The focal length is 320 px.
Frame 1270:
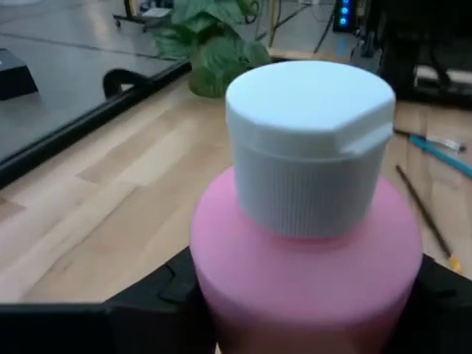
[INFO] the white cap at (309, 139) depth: 1.8 inches
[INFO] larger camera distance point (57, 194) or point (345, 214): point (57, 194)
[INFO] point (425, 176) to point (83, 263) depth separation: 2.9 inches
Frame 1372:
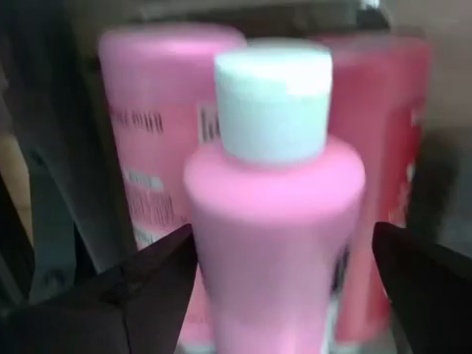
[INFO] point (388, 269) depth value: 3.6 inches
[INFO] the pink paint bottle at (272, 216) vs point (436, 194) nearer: the pink paint bottle at (272, 216)
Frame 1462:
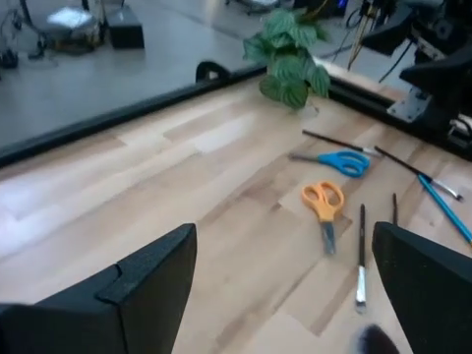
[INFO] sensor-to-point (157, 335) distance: 3.0 inches
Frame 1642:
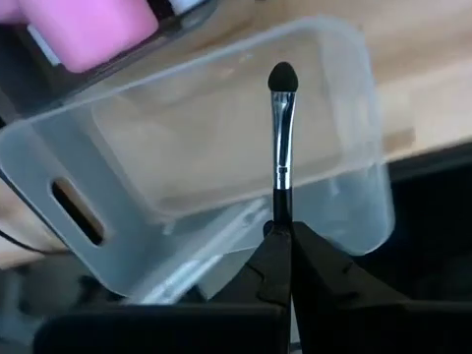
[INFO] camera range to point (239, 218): 10.7 inches
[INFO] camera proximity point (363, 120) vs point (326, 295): point (326, 295)
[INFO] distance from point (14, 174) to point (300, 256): 6.5 inches
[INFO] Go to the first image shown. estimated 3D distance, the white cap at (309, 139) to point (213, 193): 1.3 inches
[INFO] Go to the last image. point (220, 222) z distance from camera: 10.5 inches
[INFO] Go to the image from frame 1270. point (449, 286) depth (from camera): 2.4 inches
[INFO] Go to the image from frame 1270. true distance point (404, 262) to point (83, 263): 10.3 inches
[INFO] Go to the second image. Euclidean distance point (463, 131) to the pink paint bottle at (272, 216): 5.2 inches
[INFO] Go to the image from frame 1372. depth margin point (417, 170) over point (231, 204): 3.4 inches
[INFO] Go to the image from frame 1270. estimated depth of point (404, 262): 2.3 inches
